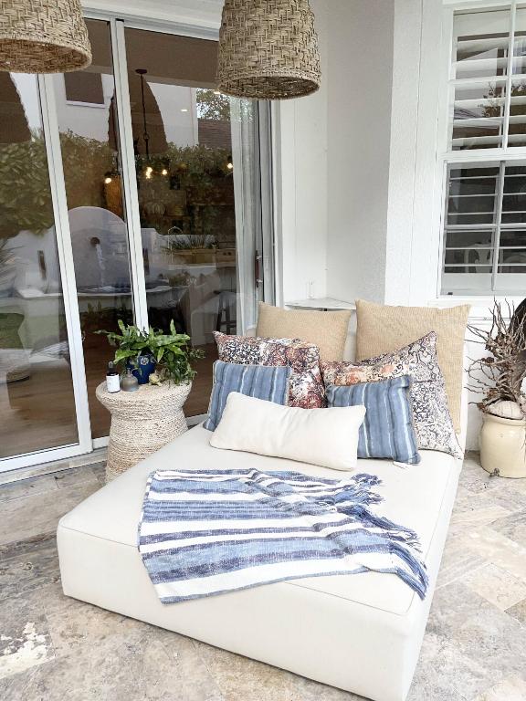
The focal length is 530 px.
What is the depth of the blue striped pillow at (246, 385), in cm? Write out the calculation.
Endpoints: (210, 397), (287, 397)
Real size ≈ 38.0 cm
Size in pixels = 287 − 210 = 77 px
Distance from the camera = focal length × real size / size in pixels = 530 × 38.0 / 77 = 261.6 cm
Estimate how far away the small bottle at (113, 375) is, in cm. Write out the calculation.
Endpoints: (111, 361), (114, 393)
Real size ≈ 16.1 cm
Size in pixels = √((114 − 111)² + (393 − 361)²) = 32 px
Distance from the camera = focal length × real size / size in pixels = 530 × 16.1 / 32 = 266.7 cm
